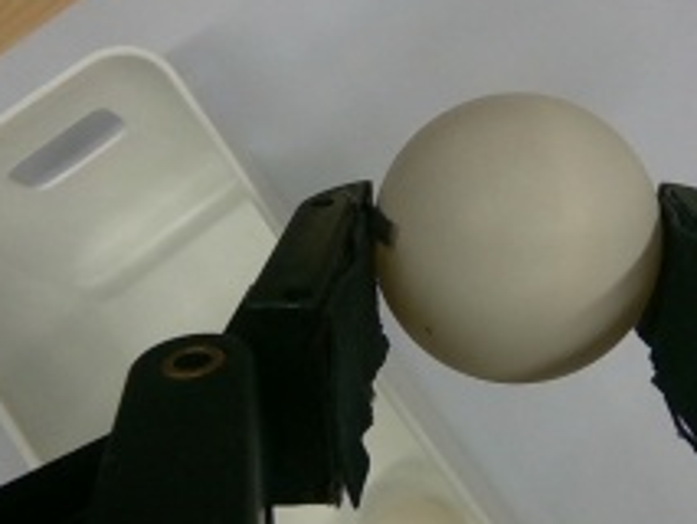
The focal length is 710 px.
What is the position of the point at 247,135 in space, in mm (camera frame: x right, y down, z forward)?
(-43, -56, 318)

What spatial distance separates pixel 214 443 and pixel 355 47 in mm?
274

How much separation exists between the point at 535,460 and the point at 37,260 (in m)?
0.208

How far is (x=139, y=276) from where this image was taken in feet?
1.039

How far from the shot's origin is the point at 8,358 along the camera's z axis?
0.800ft

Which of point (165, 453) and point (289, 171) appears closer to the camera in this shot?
point (165, 453)

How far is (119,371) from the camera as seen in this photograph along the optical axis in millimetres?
309

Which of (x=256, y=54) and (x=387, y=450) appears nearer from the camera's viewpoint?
(x=387, y=450)

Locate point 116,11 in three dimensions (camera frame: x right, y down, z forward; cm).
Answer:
(-10.5, -11.5, 33.7)

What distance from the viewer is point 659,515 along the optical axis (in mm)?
269

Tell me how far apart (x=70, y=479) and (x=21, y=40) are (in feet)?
1.052

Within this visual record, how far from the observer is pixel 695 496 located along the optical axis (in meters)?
0.267

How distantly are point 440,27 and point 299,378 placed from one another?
0.857ft

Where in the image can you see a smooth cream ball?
(518, 234)

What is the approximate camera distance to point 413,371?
0.293 m

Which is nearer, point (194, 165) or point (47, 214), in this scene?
point (47, 214)

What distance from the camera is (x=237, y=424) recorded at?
2.56 inches

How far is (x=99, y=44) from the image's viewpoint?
1.101 feet
